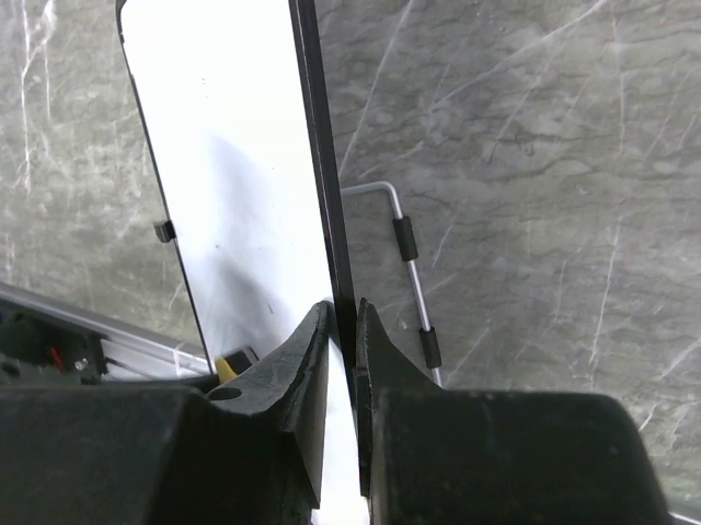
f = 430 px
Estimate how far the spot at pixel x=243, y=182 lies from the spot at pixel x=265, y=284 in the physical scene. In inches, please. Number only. 1.7
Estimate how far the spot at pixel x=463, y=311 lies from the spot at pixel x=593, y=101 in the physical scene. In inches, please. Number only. 5.3
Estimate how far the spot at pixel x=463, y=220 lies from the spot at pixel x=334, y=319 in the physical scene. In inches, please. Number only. 5.3
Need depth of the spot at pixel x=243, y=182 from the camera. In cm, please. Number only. 16.7
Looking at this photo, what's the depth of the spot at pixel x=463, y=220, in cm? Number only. 24.8
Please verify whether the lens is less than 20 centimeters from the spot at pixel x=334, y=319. Yes
